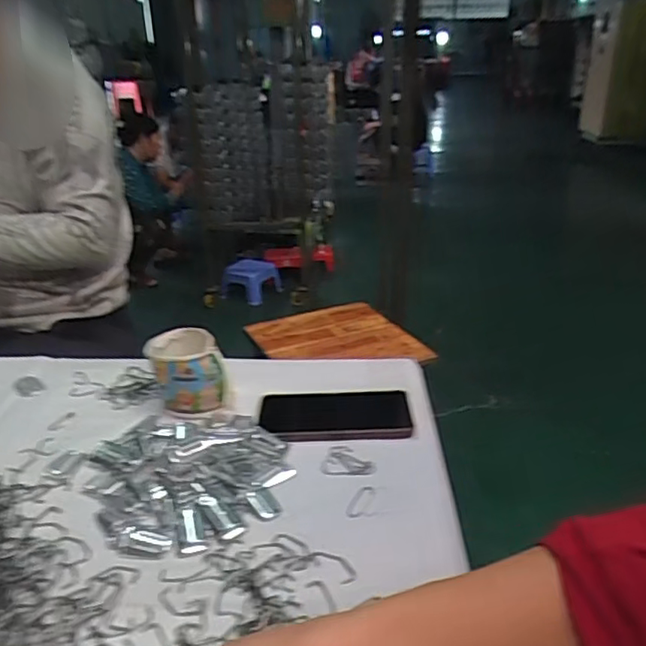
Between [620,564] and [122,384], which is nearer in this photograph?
[620,564]

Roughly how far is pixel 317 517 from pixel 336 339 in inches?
27.85

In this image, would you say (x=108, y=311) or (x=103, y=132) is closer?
(x=103, y=132)

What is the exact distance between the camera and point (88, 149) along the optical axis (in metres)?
0.88

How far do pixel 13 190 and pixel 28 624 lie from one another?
0.68 m

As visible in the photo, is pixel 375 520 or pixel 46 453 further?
pixel 46 453

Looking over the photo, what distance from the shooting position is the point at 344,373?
2.353ft

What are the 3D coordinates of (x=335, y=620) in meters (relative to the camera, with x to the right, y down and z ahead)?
(0.007, 0.156, 0.311)

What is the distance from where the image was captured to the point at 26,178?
0.88 m

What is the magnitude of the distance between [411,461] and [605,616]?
30.1 centimetres

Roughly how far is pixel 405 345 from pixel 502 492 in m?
1.12

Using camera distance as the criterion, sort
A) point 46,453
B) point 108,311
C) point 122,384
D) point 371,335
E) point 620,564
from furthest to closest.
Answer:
point 371,335, point 108,311, point 122,384, point 46,453, point 620,564

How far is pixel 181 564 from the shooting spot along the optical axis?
476mm

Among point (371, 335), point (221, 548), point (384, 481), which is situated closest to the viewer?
point (221, 548)

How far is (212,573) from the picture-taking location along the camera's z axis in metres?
0.47

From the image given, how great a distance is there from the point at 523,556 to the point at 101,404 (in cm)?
52.3

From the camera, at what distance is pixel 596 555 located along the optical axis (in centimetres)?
30.8

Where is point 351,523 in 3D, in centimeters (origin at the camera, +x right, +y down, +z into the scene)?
(2.4, 17.3, 51.0)

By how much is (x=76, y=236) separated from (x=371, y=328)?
60.7cm

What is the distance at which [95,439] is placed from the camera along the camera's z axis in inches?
24.71

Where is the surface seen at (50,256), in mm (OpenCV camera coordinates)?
(-403, -98, 876)

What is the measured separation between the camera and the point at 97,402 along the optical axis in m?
0.70

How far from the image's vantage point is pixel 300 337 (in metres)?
1.22
